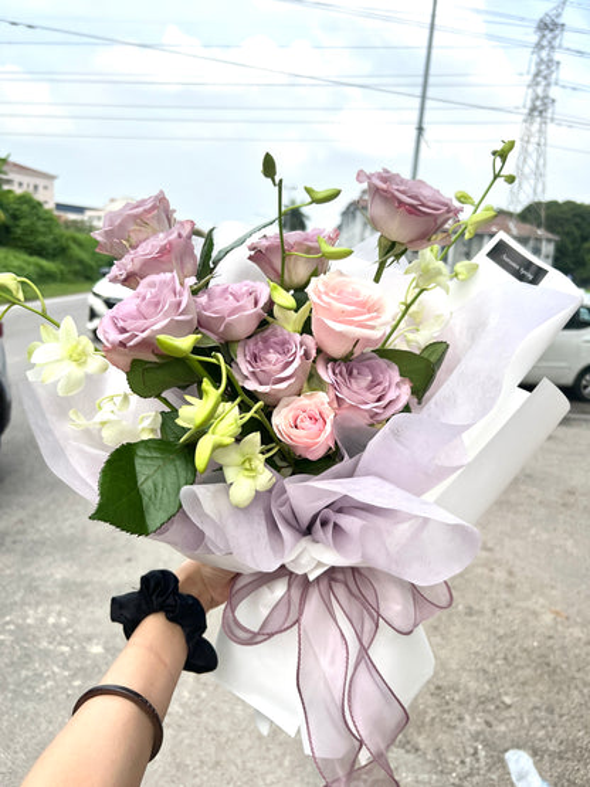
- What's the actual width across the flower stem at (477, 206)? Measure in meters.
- 0.005 meters.
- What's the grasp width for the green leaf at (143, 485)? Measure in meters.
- 0.071 meters.
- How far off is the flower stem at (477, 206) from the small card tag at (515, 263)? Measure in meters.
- 0.064 meters.
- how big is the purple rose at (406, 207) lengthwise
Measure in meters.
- 0.087 meters.
